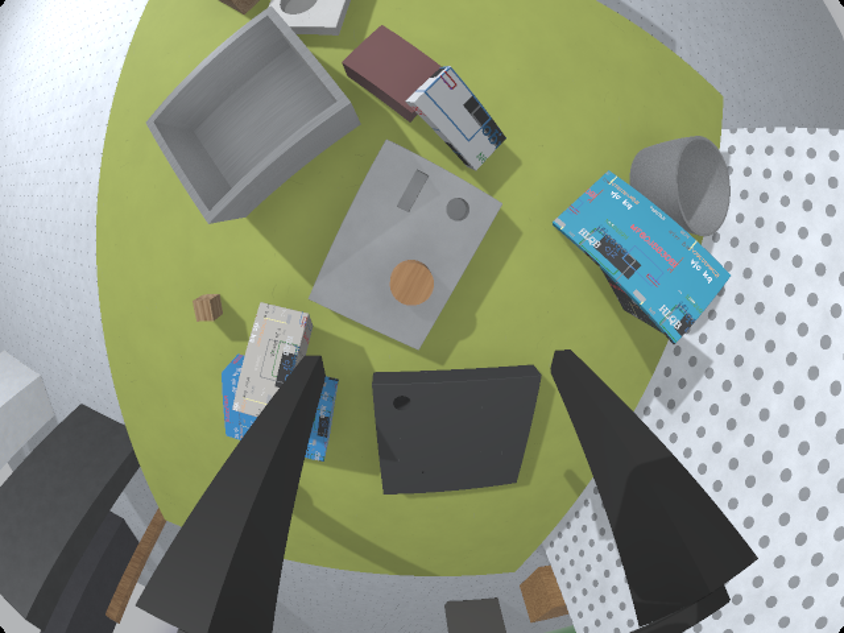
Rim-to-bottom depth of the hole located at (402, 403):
2.0 centimetres
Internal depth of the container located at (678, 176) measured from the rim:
7.9 centimetres
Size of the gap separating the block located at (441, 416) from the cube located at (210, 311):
18.3 centimetres
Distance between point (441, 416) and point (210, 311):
27.5 centimetres
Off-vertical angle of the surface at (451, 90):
62°
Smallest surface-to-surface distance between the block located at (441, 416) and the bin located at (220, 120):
21.5 centimetres
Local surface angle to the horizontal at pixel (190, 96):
90°
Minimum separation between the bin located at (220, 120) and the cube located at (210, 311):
9.0 centimetres
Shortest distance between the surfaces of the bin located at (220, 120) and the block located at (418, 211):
3.1 centimetres
